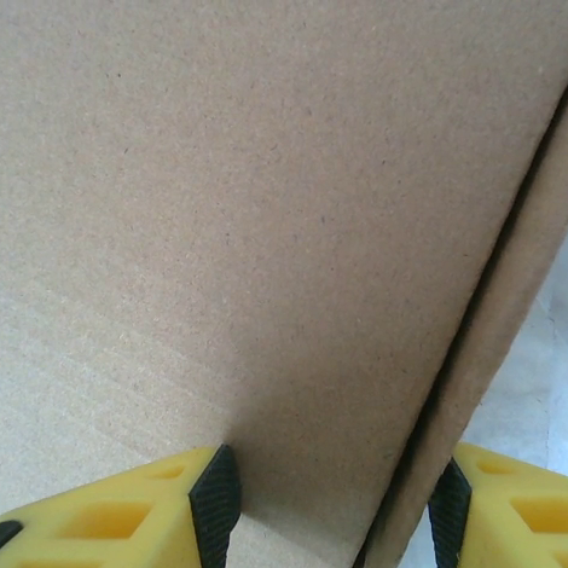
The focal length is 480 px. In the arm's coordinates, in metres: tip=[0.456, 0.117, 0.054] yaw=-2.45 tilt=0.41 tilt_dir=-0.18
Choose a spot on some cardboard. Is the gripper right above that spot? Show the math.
Cardboard: at (224, 216)
Spot straight below the gripper: (329, 470)
Offset right in the picture ≈ -0.016 m
Offset up in the picture ≈ 0.050 m
Picture right, in the arm's axes = (cos(yaw), sin(yaw)) = (cos(-2.45), sin(-2.45)) = (-0.770, -0.638)
Picture up, in the arm's axes = (-sin(yaw), cos(yaw)) = (0.638, -0.770)
Move = offset right × picture right + offset up × picture up = -0.016 × (-0.770, -0.638) + 0.050 × (0.638, -0.770) = (0.044, -0.028) m
Target = tip + move = (0.456, 0.117) + (0.044, -0.028) = (0.500, 0.089) m
Length of the move = √(0.044² + (-0.028)²) = 0.052 m
Lined up (within 0.02 m)? 0.052 ≥ 0.02, so no
